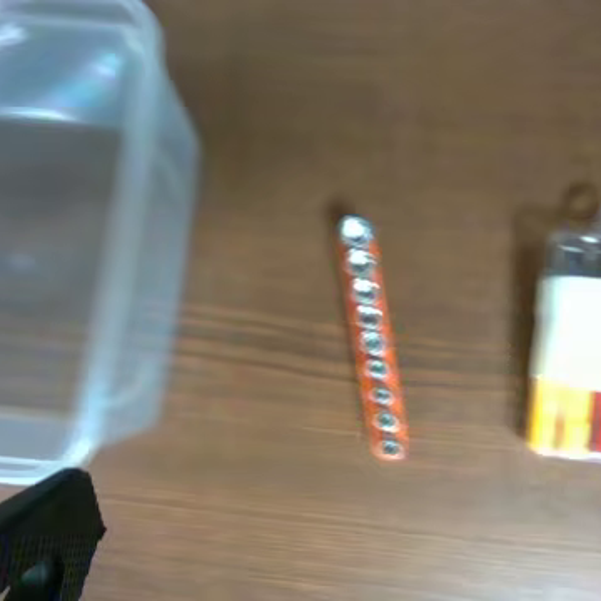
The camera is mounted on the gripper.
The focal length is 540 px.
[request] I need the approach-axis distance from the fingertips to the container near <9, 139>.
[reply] Looks like 241 millimeters.
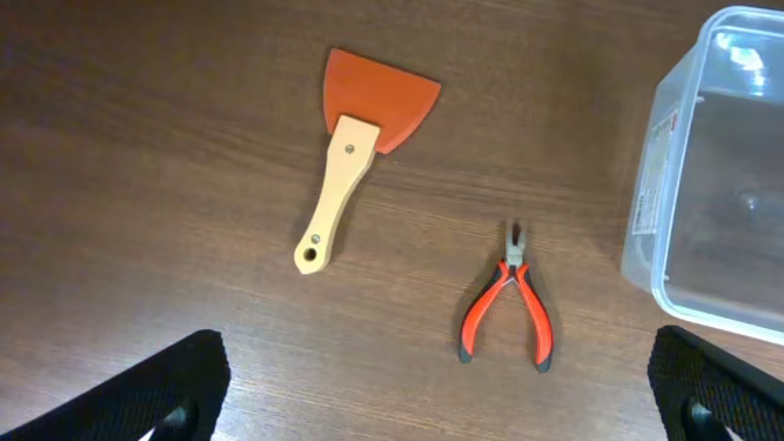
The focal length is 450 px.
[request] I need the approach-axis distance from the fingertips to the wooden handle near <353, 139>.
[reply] Looks like 269 millimeters.
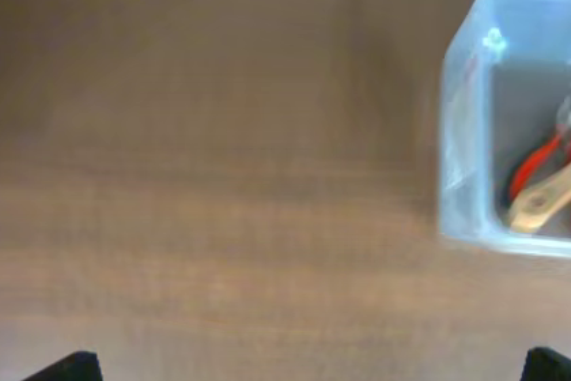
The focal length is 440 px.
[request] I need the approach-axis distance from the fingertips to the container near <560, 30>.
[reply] Looks like 293 millimeters.
